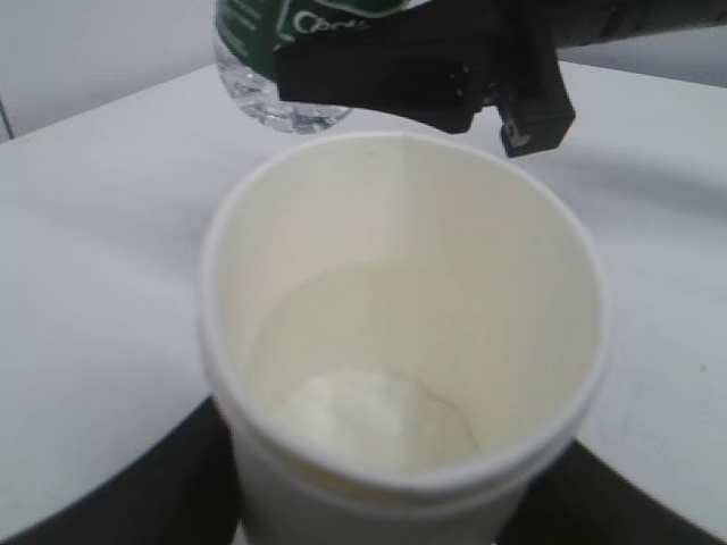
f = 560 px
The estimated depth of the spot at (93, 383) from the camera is 21.1 cm.
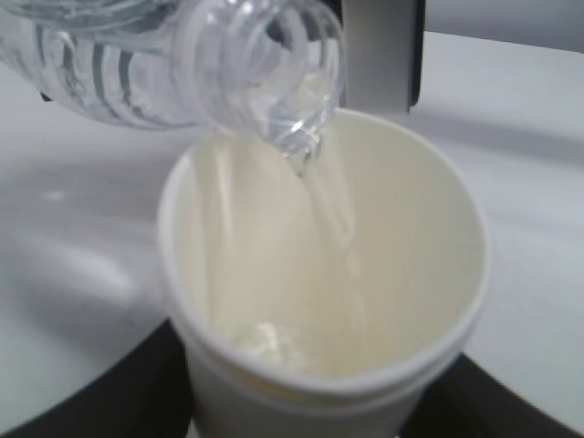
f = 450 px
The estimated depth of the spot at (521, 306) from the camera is 20.5 cm.
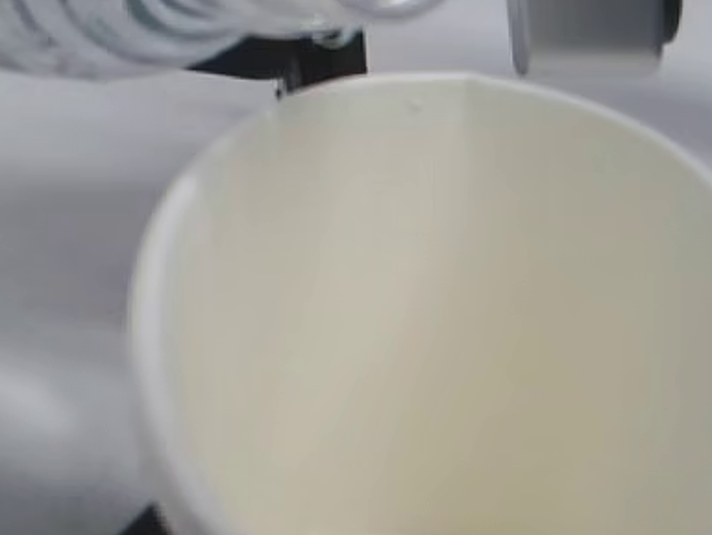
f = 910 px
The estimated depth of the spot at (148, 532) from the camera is 10.0 cm.
